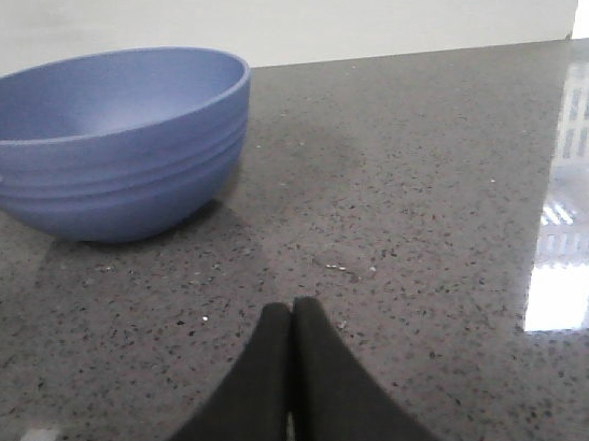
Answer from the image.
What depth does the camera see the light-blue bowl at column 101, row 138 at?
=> 20.1cm
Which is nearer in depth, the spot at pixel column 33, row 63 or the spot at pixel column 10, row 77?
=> The spot at pixel column 10, row 77
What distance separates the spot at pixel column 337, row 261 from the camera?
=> 24.2cm
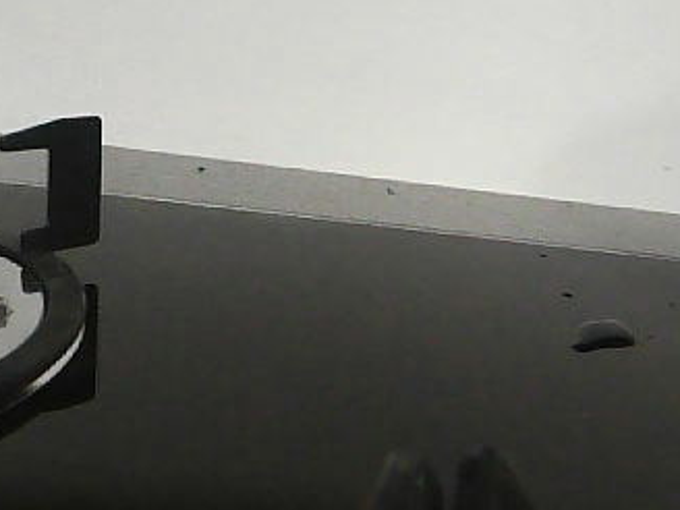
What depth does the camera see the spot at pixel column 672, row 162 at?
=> 55.8cm
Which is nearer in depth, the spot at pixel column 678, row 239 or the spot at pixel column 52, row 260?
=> The spot at pixel column 52, row 260
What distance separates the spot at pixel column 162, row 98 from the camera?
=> 57.1cm
